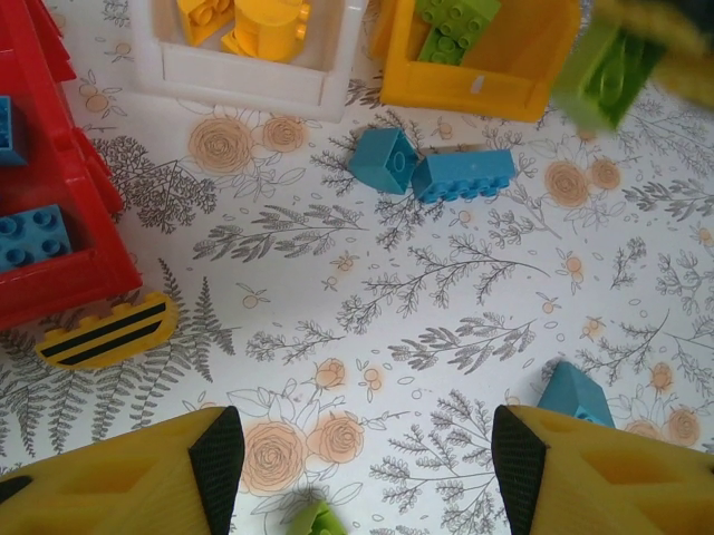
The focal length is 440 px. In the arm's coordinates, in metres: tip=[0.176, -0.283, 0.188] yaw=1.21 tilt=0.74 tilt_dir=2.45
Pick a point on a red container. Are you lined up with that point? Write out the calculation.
Red container: pixel (65, 175)
Where the gripper would land if lowered vertically: (286, 394)
Error right in the image ≈ -0.103 m
Error up in the image ≈ 0.095 m
Image right, in the arm's axes = (cos(yaw), sin(yaw)) = (cos(1.21), sin(1.21)) = (0.353, 0.936)
Image up, in the arm's axes = (-sin(yaw), cos(yaw)) = (-0.936, 0.353)
Move = error right × image right + error up × image up = -0.103 × (0.353, 0.936) + 0.095 × (-0.936, 0.353) = (-0.125, -0.063) m
Goal = tip + move = (0.176, -0.283) + (-0.125, -0.063) = (0.051, -0.346) m
Length of the move = √((-0.125)² + (-0.063)²) = 0.140 m
Lined up (within 0.02 m)? 0.140 ≥ 0.02, so no
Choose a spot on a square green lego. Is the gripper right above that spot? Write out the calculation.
Square green lego: pixel (606, 73)
Where the gripper would land if lowered vertically: (286, 394)
Error right in the image ≈ 0.113 m
Error up in the image ≈ 0.130 m
Image right, in the arm's axes = (cos(yaw), sin(yaw)) = (cos(1.21), sin(1.21)) = (0.353, 0.936)
Image up, in the arm's axes = (-sin(yaw), cos(yaw)) = (-0.936, 0.353)
Move = error right × image right + error up × image up = 0.113 × (0.353, 0.936) + 0.130 × (-0.936, 0.353) = (-0.082, 0.152) m
Goal = tip + move = (0.176, -0.283) + (-0.082, 0.152) = (0.094, -0.131) m
Length of the move = √((-0.082)² + 0.152²) = 0.173 m
Lined up (within 0.02 m)? 0.173 ≥ 0.02, so no
